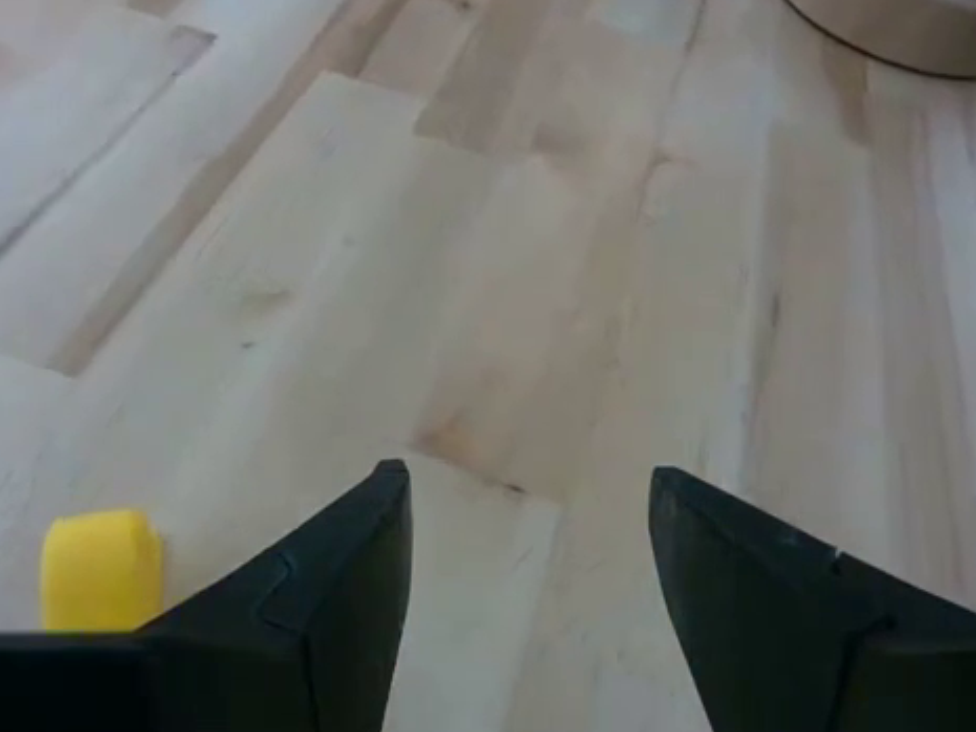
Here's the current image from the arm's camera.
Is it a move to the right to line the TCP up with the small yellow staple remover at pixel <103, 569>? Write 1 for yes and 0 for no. 0
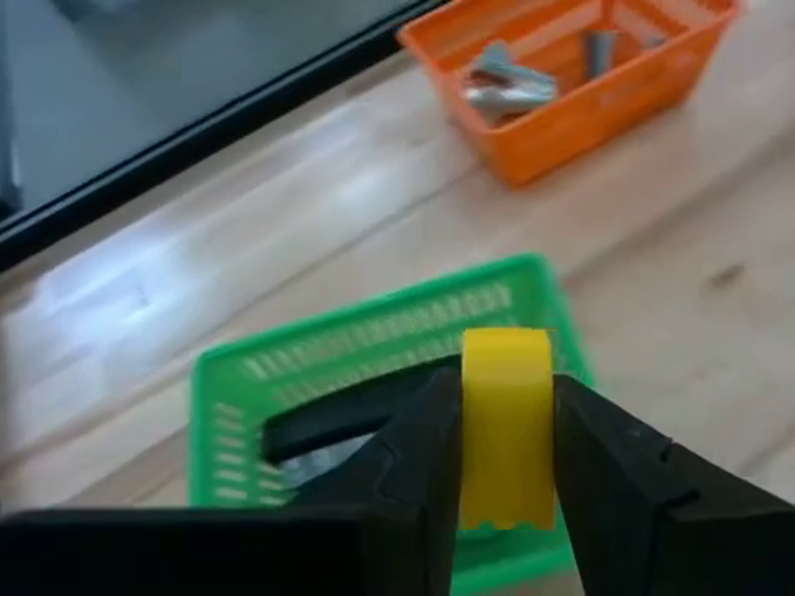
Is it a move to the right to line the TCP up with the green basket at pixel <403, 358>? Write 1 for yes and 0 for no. 0
